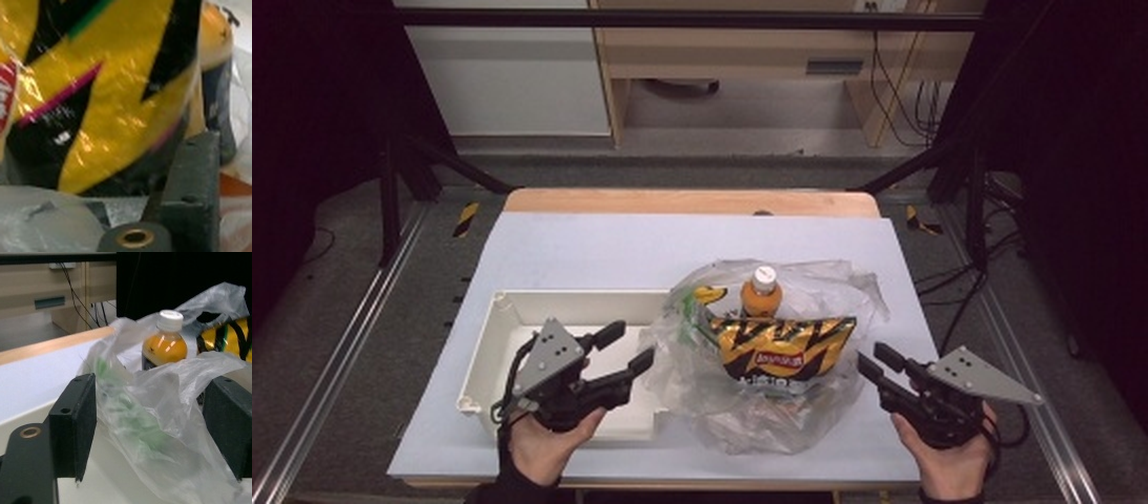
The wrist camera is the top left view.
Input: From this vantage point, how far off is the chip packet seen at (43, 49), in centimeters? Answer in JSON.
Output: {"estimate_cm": 13.6}
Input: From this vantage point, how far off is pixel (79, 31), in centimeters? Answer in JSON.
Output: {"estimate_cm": 12.5}
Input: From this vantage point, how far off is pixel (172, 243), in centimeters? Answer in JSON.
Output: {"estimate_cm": 6.9}
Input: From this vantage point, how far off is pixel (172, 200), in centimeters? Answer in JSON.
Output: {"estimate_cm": 7.6}
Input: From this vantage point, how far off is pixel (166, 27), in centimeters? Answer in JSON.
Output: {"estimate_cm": 11.0}
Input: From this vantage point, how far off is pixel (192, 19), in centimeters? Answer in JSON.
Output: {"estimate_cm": 10.7}
